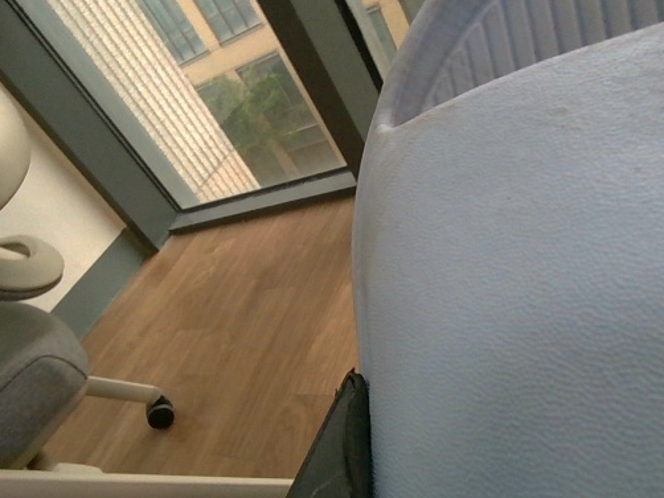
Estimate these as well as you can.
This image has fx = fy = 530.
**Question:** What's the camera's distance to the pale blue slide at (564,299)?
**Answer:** 63 millimeters

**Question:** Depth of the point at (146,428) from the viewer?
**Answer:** 1045 millimeters

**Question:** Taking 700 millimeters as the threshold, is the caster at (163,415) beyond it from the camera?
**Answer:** yes

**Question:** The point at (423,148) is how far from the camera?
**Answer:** 84 millimeters

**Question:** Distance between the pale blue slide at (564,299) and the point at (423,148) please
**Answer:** 33 millimeters

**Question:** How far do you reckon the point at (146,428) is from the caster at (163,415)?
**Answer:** 74 millimeters

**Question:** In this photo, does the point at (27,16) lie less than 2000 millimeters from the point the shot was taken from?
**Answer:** yes

